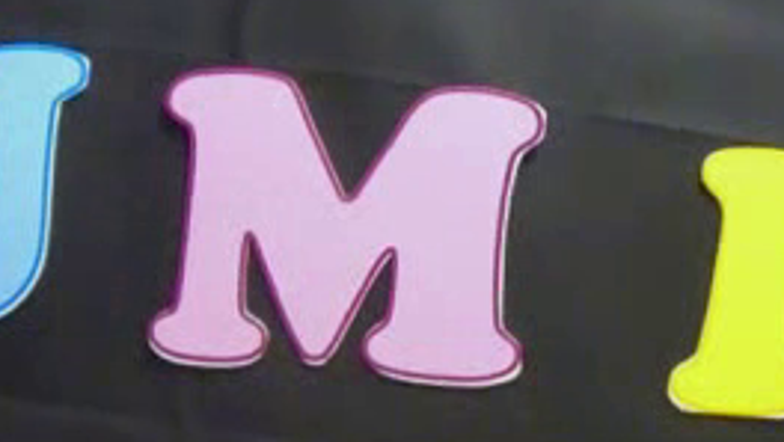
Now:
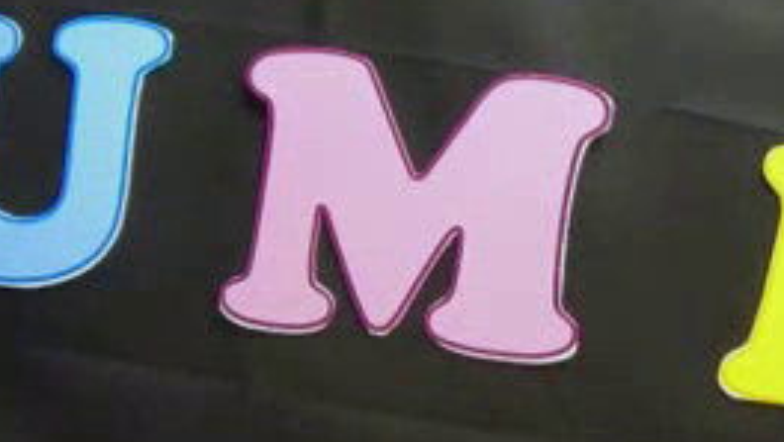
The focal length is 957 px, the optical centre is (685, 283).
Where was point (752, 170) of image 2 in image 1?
[691, 177]
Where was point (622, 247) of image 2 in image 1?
[561, 262]
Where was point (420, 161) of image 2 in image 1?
[349, 182]
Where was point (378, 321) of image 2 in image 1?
[314, 350]
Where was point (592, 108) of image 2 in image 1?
[524, 119]
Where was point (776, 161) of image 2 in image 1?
[715, 166]
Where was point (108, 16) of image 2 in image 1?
[23, 43]
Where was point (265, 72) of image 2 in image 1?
[186, 96]
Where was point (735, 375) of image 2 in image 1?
[685, 387]
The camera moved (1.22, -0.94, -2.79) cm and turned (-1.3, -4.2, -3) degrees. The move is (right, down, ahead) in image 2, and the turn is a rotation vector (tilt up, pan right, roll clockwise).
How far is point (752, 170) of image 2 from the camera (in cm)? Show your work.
Same point in image 1: (691, 177)
Lens distortion: too large to triangulate
Depth ≈ 97.1 cm
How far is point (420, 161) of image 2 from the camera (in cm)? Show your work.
Same point in image 1: (349, 182)
Lens distortion: too large to triangulate
Depth ≈ 90.2 cm
